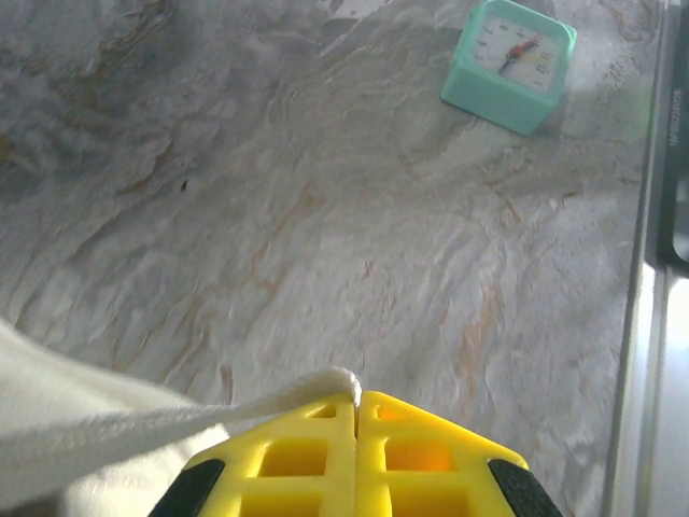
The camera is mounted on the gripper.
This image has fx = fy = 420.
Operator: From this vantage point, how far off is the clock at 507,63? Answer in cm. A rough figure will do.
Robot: Roughly 23cm
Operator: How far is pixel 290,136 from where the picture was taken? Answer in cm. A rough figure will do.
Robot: Roughly 24cm
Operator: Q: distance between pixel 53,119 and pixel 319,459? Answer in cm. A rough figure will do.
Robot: Roughly 24cm
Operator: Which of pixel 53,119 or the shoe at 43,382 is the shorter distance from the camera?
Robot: The shoe at 43,382
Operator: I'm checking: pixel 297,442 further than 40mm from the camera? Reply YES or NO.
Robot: YES
